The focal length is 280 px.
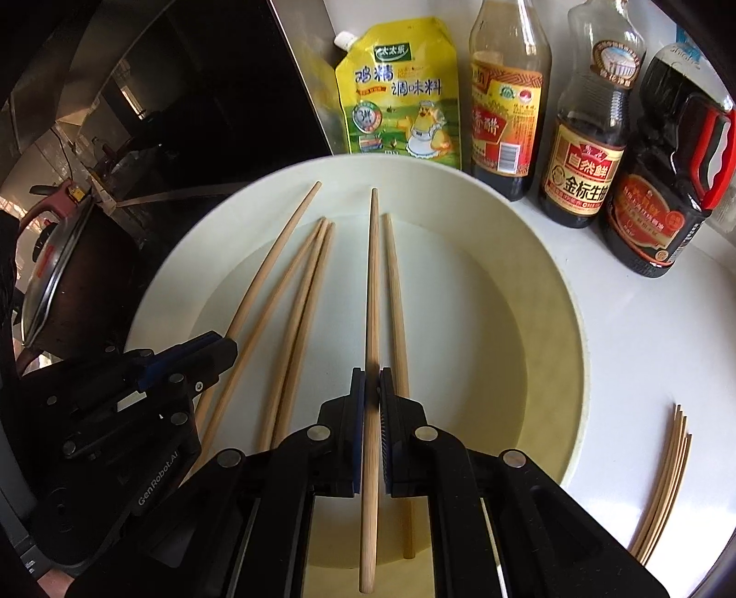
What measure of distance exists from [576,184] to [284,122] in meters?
0.278

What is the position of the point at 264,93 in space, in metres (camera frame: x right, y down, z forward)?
(-0.102, -0.213, 0.198)

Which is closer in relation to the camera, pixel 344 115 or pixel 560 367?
pixel 560 367

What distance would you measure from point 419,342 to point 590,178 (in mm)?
193

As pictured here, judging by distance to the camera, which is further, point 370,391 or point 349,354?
point 349,354

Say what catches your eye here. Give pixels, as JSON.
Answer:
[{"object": "desk", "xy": [644, 331]}]

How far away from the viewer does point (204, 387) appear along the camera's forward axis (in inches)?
4.71

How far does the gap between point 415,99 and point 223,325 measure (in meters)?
0.274

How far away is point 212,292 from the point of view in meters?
0.231

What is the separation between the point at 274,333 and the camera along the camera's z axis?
0.195 metres

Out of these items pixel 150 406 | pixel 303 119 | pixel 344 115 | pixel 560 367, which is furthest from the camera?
pixel 344 115

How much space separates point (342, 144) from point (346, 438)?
0.299 meters

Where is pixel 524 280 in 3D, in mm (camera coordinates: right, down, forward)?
(88, -19, 144)

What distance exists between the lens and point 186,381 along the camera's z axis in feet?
0.347

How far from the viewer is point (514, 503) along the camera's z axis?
0.050m

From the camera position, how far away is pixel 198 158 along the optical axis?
1.037 feet

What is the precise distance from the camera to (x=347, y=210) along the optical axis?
0.225 meters

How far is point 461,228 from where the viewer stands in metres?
0.181
